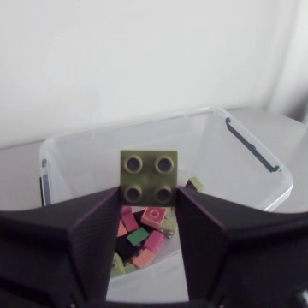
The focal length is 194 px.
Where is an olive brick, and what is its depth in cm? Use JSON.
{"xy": [148, 177], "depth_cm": 10.0}
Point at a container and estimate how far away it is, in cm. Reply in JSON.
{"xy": [241, 141], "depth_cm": 28.0}
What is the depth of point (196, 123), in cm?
30.9
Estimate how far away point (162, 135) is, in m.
0.292
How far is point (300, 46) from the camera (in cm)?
61.1
